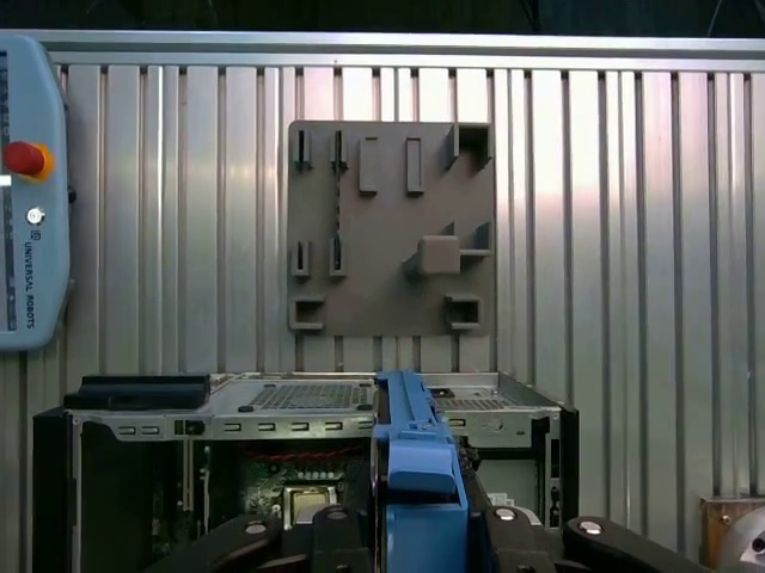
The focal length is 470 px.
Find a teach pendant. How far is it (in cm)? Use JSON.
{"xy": [24, 192], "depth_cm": 43.0}
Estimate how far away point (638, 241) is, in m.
0.49
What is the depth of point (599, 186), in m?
0.49
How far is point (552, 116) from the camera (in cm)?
49.3
